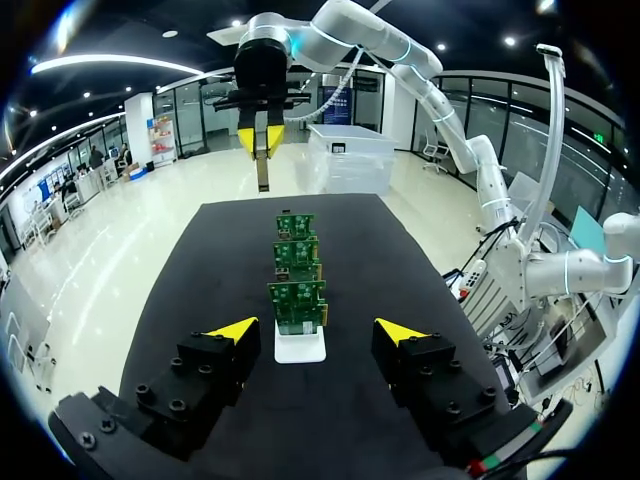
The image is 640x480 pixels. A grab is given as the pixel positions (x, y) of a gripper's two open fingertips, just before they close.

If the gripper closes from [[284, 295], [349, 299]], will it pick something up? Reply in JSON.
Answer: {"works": false, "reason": "finger_hits_object"}

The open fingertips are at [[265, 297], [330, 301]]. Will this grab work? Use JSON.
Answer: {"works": true}

